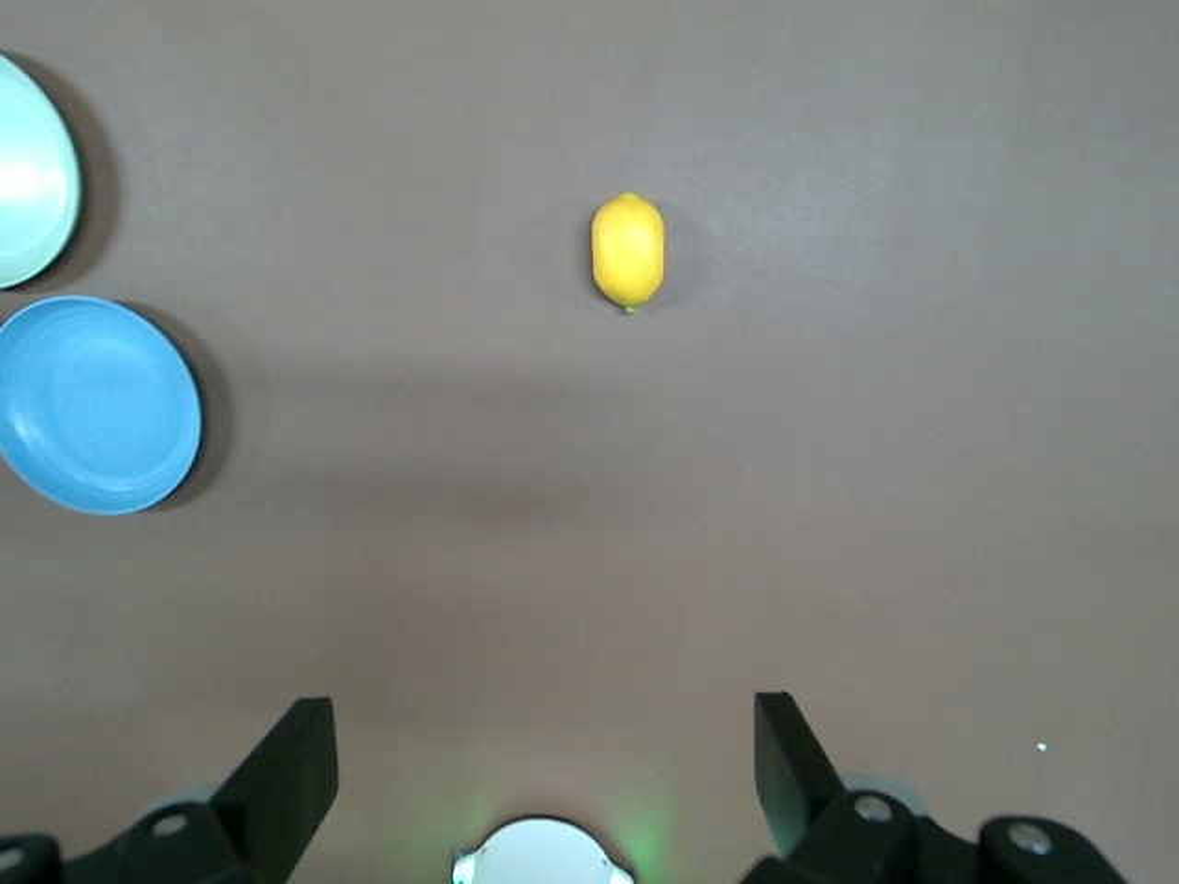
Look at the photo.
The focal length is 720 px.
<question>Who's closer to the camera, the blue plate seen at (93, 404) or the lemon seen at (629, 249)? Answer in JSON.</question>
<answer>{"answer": "lemon"}</answer>
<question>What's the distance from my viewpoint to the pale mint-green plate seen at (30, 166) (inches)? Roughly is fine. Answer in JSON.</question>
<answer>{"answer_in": 24}</answer>
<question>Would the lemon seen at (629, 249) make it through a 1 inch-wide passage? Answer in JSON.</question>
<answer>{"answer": false}</answer>
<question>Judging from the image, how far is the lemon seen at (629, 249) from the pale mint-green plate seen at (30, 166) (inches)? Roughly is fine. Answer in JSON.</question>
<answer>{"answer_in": 20}</answer>
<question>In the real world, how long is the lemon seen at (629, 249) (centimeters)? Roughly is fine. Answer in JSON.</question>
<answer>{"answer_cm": 9}</answer>
